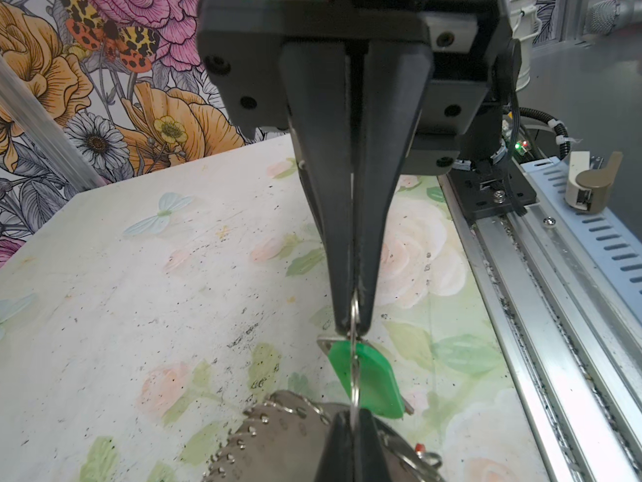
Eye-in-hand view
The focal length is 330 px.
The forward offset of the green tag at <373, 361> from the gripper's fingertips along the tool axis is 15mm.
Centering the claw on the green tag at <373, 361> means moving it 7mm to the right and 11mm up.
